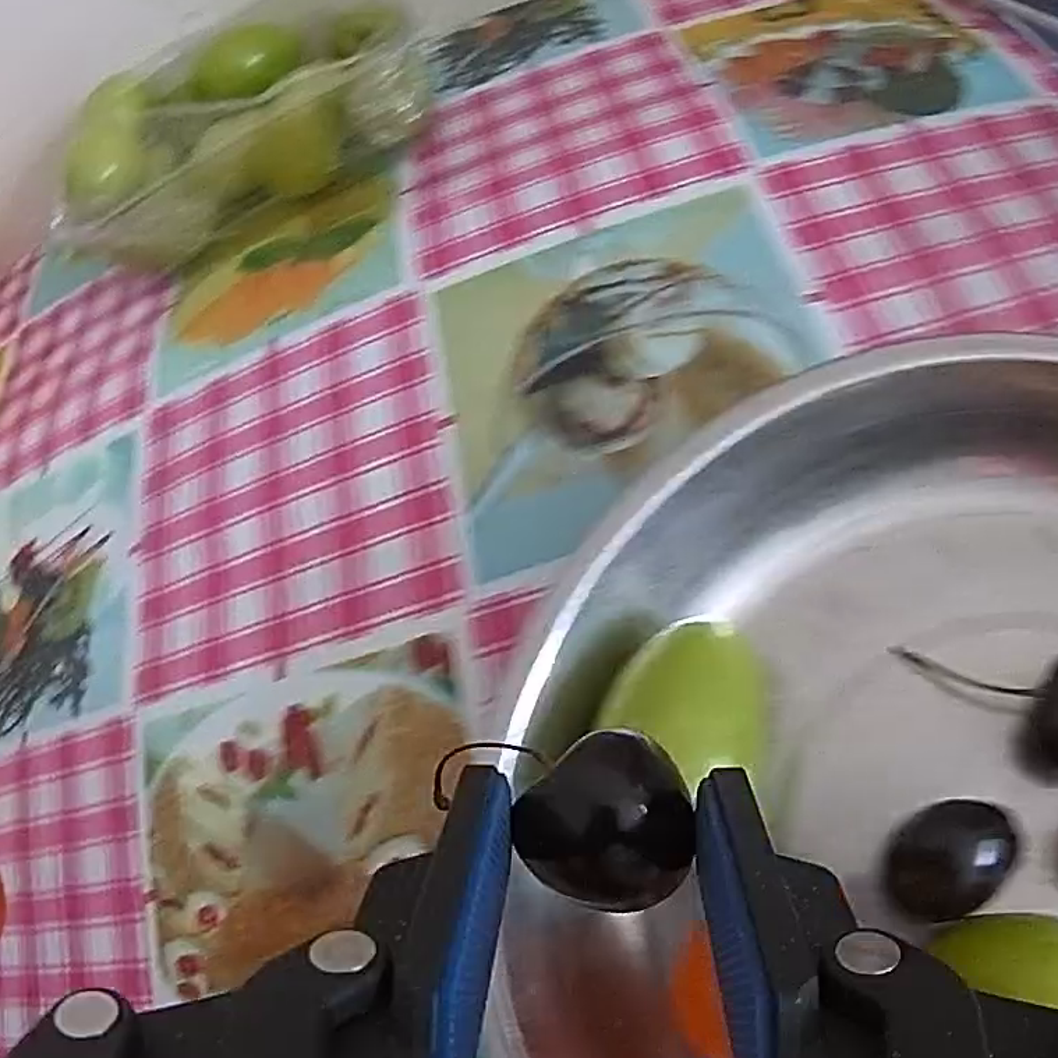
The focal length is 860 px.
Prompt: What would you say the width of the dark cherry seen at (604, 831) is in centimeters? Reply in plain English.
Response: Maybe 2.6 cm.

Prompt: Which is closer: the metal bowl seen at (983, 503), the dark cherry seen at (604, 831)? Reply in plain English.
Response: The dark cherry is the nearer one.

